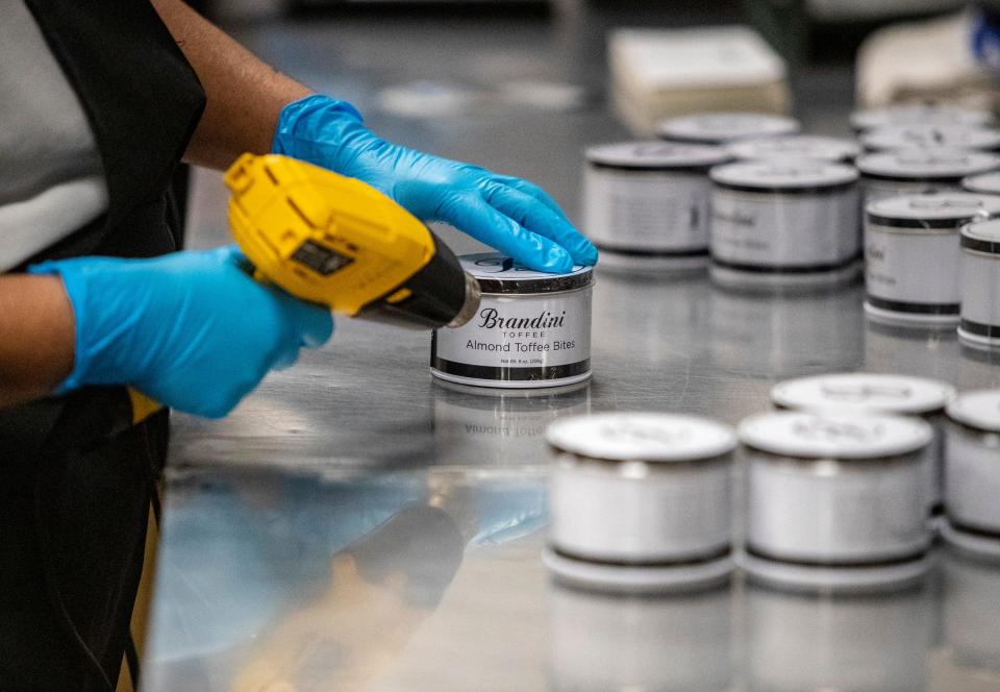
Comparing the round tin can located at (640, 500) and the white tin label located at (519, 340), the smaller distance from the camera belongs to the round tin can.
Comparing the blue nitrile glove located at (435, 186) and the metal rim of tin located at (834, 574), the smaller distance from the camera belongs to the metal rim of tin.
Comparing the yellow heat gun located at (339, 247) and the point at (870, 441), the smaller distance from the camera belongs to the point at (870, 441).
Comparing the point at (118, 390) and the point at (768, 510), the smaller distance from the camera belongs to the point at (768, 510).
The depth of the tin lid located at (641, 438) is 1.18 meters.
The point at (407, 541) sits 1.27 meters from the camera.
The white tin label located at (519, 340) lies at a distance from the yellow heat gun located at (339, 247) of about 0.21 meters.
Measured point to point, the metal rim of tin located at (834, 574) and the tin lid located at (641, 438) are 0.12 meters apart.
